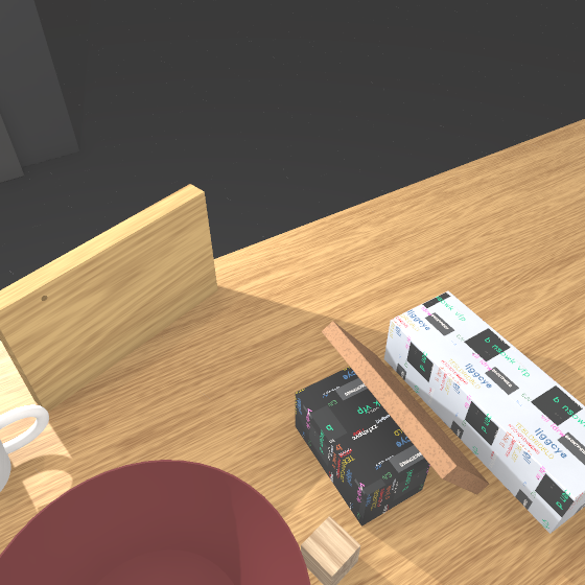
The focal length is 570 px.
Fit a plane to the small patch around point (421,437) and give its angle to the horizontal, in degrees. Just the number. 33
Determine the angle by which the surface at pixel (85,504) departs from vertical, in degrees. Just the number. 35
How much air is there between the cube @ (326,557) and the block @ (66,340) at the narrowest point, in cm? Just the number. 26.1
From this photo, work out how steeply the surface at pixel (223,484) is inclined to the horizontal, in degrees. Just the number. 57
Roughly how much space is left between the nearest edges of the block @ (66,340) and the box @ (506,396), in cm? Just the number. 20.0
